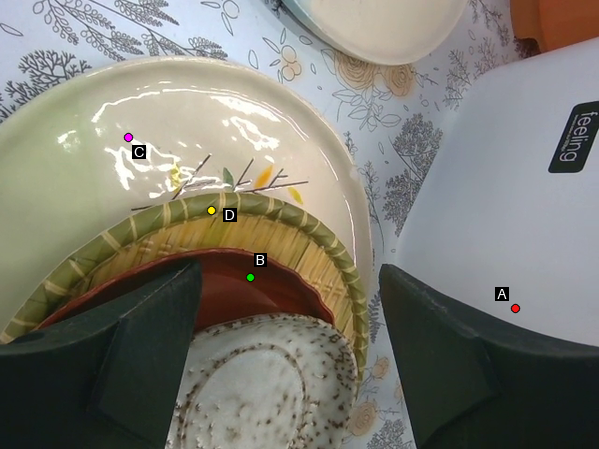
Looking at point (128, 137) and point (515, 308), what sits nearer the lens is point (128, 137).
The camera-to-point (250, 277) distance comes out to 6.4 inches.
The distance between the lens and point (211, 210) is 5.6 inches.
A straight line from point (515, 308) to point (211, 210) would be 6.1 inches long.
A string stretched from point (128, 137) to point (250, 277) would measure 3.0 inches.
